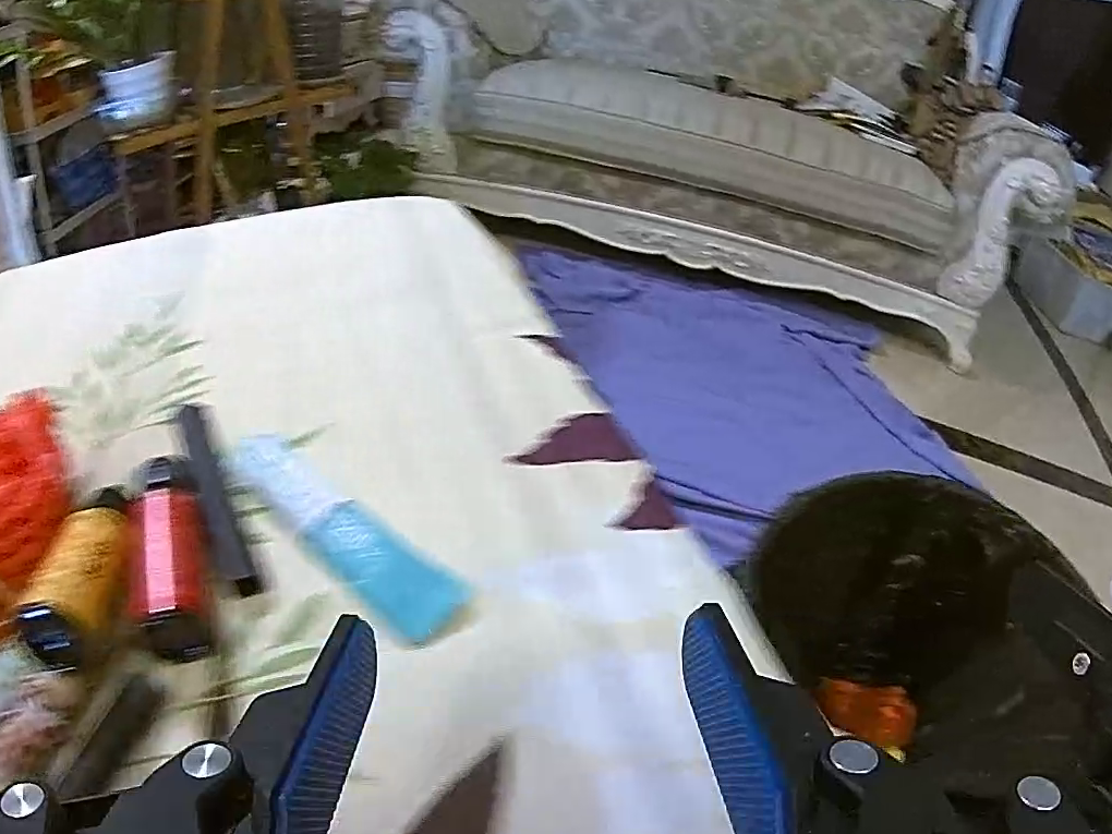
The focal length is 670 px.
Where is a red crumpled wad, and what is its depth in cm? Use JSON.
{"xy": [2, 481], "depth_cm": 15.3}
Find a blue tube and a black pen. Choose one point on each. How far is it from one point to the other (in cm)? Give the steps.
Blue tube: pixel (362, 543), depth ≈ 19.6 cm
Black pen: pixel (220, 510), depth ≈ 20.1 cm
Offset across the image ≈ 5.1 cm
Depth offset = 20.1 - 19.6 = 0.5 cm
Total distance = √(offset across the image² + depth offset²) = √(5.1² + 0.5²) = 5.1 cm
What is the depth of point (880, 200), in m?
1.333
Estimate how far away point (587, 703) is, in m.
0.172
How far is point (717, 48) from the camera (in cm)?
173.2
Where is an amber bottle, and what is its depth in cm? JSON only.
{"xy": [79, 569], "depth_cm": 15.1}
